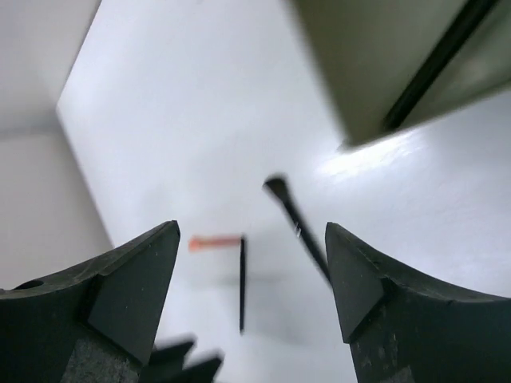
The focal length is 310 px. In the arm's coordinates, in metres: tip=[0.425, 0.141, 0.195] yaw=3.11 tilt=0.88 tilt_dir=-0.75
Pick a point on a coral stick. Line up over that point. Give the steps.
Coral stick: at (214, 242)
Spot straight below the gripper: (391, 163)
Error right in the picture ≈ -0.242 m
Error up in the picture ≈ -0.164 m
Picture right, in the arm's axes = (cos(yaw), sin(yaw)) = (cos(3.11), sin(3.11)) = (-1.000, 0.032)
Picture up, in the arm's axes = (-sin(yaw), cos(yaw)) = (-0.032, -1.000)
Move = error right * picture right + error up * picture up = -0.242 * (-1.000, 0.032) + (-0.164) * (-0.032, -1.000) = (0.247, 0.156) m
New position = tip + move = (0.425, 0.141) + (0.247, 0.156) = (0.672, 0.297) m
Length of the move = sqrt(0.247^2 + 0.156^2) = 0.292 m
Lined up to begin with (within 0.02 m)? 0.292 >= 0.02, so no
